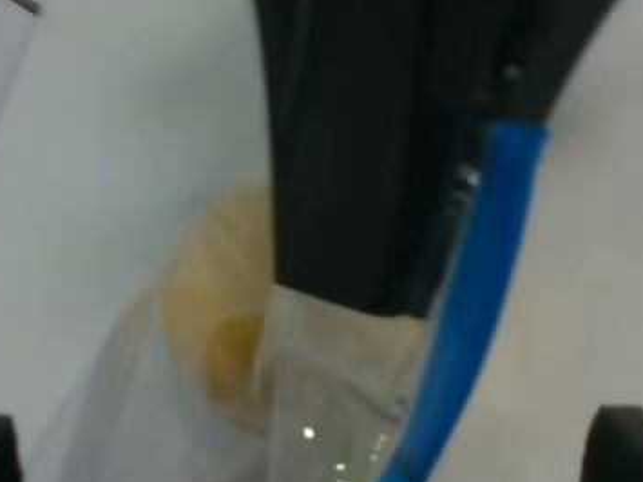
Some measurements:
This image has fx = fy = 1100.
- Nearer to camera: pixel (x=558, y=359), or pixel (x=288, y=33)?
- Pixel (x=288, y=33)
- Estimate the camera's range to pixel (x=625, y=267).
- 291 millimeters
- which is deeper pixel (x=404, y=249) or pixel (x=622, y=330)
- Pixel (x=622, y=330)
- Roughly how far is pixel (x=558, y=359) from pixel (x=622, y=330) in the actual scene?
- 18 millimeters
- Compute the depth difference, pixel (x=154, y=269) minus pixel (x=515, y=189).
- 320 millimeters
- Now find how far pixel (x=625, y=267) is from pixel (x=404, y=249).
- 188 millimeters
